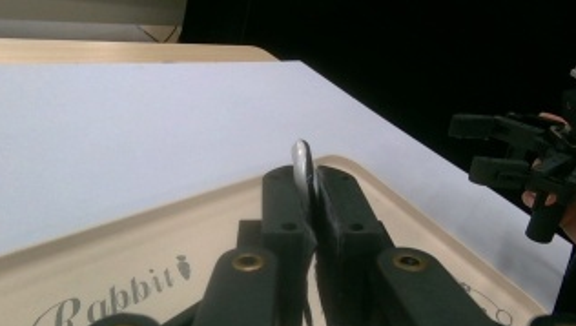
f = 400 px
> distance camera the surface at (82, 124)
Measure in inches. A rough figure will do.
13 in.
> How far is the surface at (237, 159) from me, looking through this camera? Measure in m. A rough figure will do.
0.39 m.
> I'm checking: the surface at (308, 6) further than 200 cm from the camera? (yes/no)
No.
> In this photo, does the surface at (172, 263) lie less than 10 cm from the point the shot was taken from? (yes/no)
No.
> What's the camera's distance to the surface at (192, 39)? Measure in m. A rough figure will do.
1.48 m.
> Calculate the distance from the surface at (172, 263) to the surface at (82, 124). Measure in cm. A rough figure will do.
17 cm.
